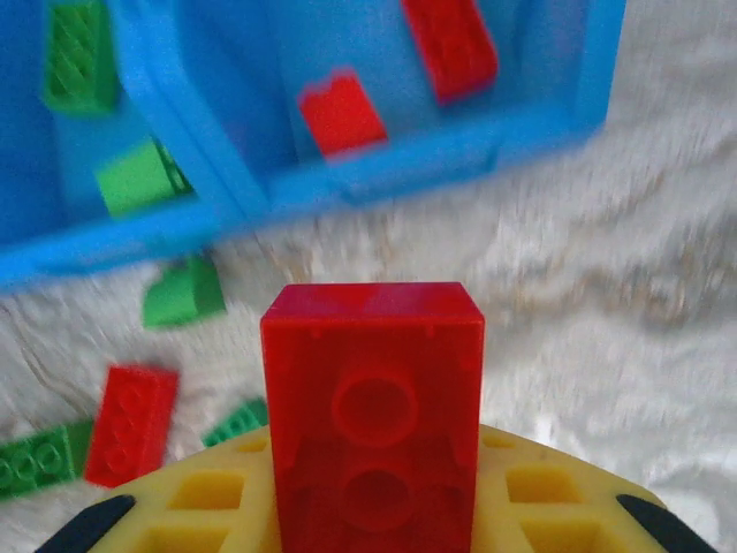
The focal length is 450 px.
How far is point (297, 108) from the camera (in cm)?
25.3
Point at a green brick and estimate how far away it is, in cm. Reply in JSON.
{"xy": [81, 83], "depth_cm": 25.7}
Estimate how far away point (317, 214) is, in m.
0.250
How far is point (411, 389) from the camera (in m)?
0.060
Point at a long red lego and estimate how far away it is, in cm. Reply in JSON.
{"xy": [456, 48], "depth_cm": 21.9}
